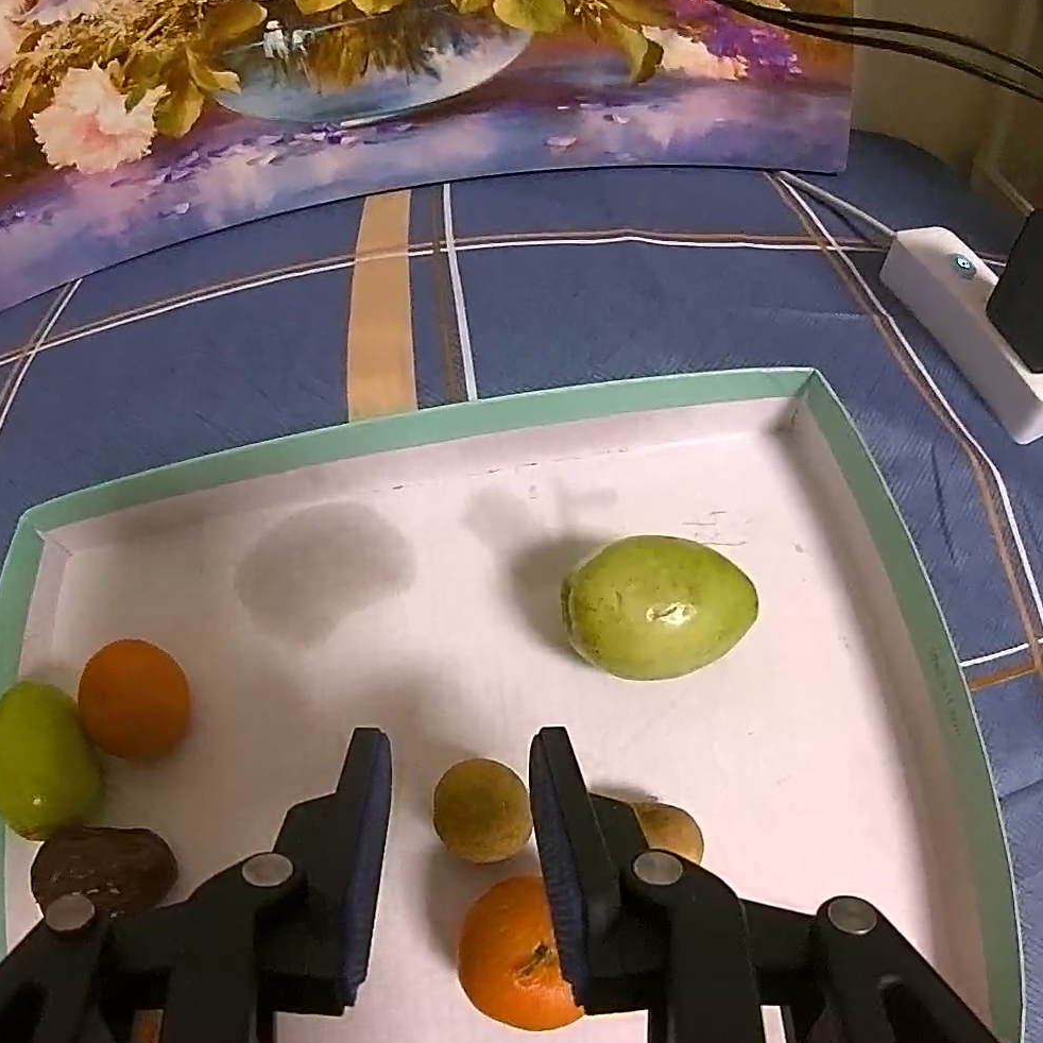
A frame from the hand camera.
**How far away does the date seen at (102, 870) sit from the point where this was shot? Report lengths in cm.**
14.7 cm

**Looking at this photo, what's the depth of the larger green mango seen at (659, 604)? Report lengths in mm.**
155 mm

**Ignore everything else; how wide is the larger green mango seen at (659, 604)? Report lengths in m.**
0.038 m

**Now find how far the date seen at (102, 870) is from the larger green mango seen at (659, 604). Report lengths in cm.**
16.4 cm

